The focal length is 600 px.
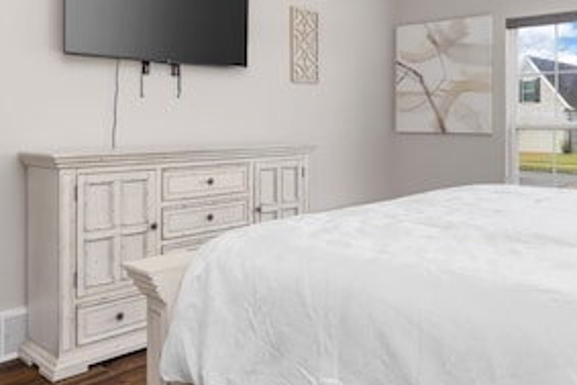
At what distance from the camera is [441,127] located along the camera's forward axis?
4.76 m

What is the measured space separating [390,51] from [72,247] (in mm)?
3140

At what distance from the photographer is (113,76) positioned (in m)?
3.52

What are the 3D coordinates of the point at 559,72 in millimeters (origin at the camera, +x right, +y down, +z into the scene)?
(2032, -895, 4153)

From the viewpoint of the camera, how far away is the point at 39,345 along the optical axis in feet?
10.5

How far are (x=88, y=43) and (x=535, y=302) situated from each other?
2.83 meters

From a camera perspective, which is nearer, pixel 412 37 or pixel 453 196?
pixel 453 196

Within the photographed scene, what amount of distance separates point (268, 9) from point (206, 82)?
29.1 inches

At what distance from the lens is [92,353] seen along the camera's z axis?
122 inches

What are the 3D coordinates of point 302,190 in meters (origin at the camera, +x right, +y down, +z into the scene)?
(0.11, -0.02, 3.88)

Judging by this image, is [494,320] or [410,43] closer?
[494,320]

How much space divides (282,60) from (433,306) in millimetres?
3313

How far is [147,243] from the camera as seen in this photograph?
3231mm

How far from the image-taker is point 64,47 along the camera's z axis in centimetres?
327

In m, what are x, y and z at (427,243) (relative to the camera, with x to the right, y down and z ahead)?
(0.39, 0.14, 1.65)

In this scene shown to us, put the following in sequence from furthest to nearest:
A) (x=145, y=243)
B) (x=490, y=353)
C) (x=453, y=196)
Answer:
(x=145, y=243)
(x=453, y=196)
(x=490, y=353)

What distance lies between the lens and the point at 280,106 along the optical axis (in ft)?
14.3

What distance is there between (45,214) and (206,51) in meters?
1.35

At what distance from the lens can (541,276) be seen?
50.9 inches

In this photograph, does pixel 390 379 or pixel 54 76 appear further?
pixel 54 76

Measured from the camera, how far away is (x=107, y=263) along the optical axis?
10.2 ft

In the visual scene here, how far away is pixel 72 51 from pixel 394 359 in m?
2.61

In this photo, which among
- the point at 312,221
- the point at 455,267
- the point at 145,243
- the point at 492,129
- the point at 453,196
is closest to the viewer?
the point at 455,267
